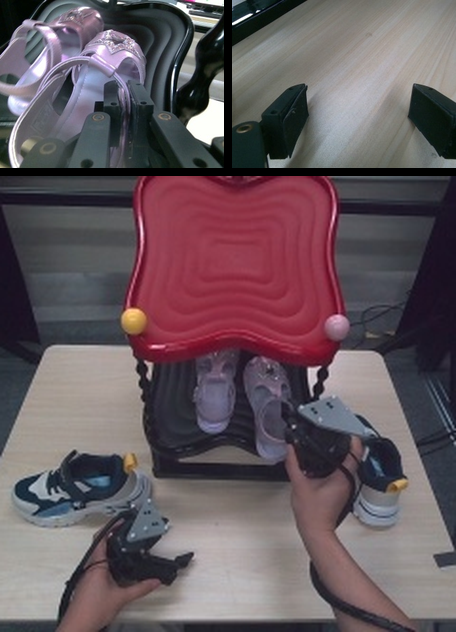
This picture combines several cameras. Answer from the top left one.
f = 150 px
depth from camera for the surface at x=51, y=10
Report lengths in inches. Round it.
=> 11 inches
Does the surface at x=172, y=22 lie farther from the camera than the surface at x=57, y=53?
=> yes
Which is further into the scene, the surface at x=0, y=123 or the surface at x=212, y=137?
=> the surface at x=212, y=137
Looking at this photo, what's the depth of the surface at x=17, y=7, in inches? Round it.
=> 52 inches
Quick one: depth of the surface at x=21, y=82, in inches? Round it.
=> 7 inches
